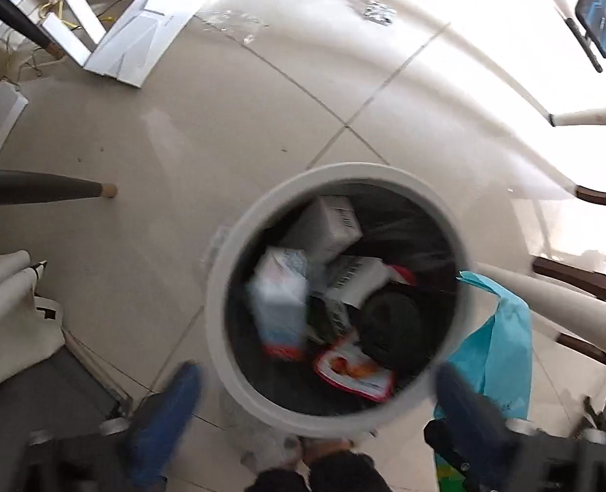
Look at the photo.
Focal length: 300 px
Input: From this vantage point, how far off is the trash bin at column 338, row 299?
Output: ~11.8 in
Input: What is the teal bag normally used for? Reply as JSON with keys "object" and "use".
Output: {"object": "teal bag", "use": "carrying items"}
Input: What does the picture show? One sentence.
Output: A top-down view of a bin holding discarded boxes and packaging on a tiled floor, with furniture legs around it and a teal bag beside it.
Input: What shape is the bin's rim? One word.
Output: Round
